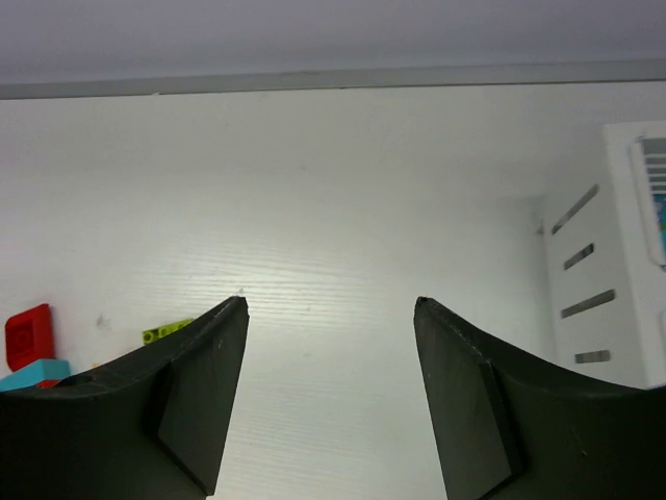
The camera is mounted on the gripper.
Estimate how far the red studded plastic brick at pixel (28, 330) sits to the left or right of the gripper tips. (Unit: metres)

Left: 0.28 m.

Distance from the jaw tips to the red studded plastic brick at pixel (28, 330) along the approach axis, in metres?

Roughly 0.10 m.

